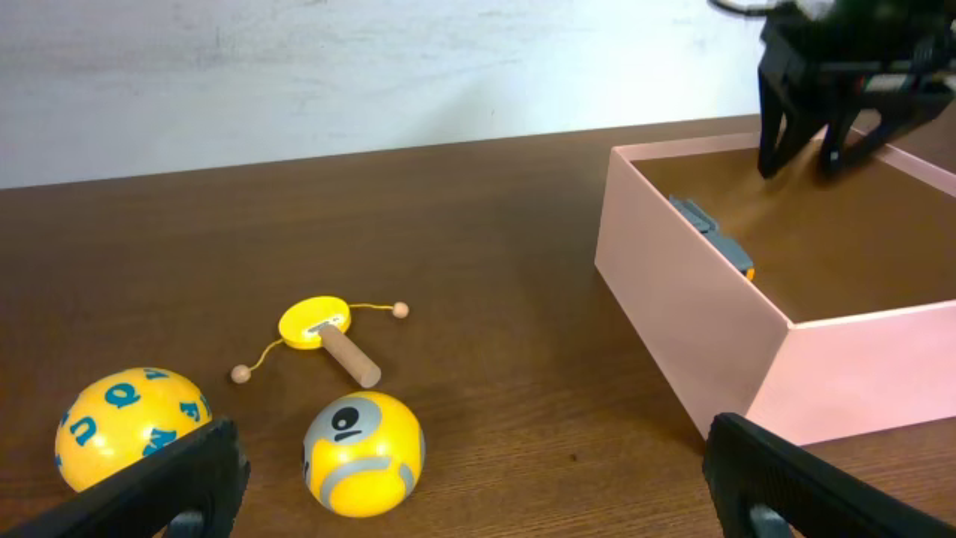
**How far to the side of the end effector does the yellow ball @ (141, 408) lie (mm)? Return JSON. Count left as positive.**
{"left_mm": 157}

**How far does the TCP still need to travel forward to reach the level of the yellow ball @ (141, 408) (mm)? Return JSON.**
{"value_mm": 101}

